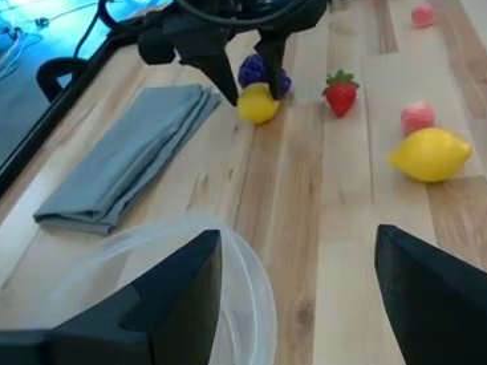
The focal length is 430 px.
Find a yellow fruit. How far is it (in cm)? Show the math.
Pixel: (430, 155)
Endpoints: (410, 176), (452, 134)
Span in the image = sqrt((452 - 410)^2 + (176 - 134)^2) = 59 px
Actual span: about 4.6 cm
Distance from the camera = focal length * actual span / span in the image = 430 * 4.6 / 59 = 33.5 cm
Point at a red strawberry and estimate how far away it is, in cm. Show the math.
Pixel: (341, 86)
Endpoints: (334, 76), (350, 108)
Span in the image = sqrt((350 - 334)^2 + (108 - 76)^2) = 36 px
Actual span: about 3.8 cm
Distance from the camera = focal length * actual span / span in the image = 430 * 3.8 / 36 = 45.4 cm
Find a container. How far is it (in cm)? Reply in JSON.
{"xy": [138, 247], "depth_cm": 40.1}
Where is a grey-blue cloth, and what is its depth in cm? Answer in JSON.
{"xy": [85, 207], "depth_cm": 42.4}
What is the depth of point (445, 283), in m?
0.073
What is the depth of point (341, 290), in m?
0.310
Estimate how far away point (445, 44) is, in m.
0.508
